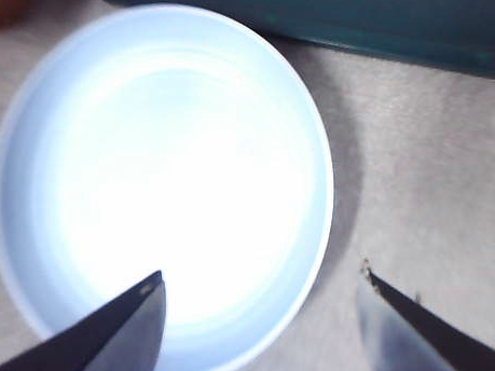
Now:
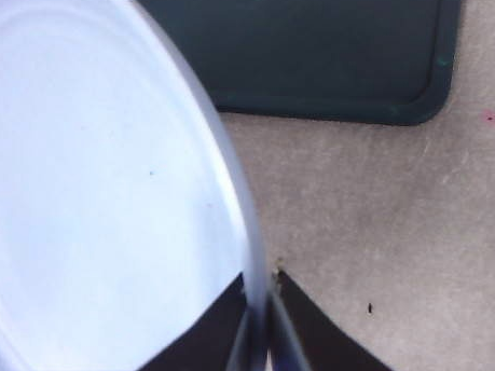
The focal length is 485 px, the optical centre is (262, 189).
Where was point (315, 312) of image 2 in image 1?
on the gripper
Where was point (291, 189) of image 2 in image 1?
[338, 144]
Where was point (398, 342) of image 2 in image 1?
hidden
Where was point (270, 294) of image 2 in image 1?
on the gripper
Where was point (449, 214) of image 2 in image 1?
out of view
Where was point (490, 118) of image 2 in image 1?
out of view
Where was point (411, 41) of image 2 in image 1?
out of view
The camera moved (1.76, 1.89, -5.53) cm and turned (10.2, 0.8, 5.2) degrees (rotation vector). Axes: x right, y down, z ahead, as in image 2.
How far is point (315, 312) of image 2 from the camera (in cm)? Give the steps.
Match in image 1: it moves with the camera, so can't triangulate
Depth ≈ 10.5 cm
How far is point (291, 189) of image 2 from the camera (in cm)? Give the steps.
Match in image 1: (338, 144)
Lens distortion: small
Corrected for the turn = (338, 144) rotated by (-10.2, -0.8, -5.2) degrees = (330, 224)
Parallax in x = 330 - 291 = 39 px
Pixels from centre = 330 - 262 = 68 px
Depth = (focal length · move right - pixels from centre · move ahead) / parallax = (485 · 1.76 - 68 · (-5.53)) / 39 = (853.6 - (-376.04)) / 39 = 1229.64 / 39 = 31.5 cm
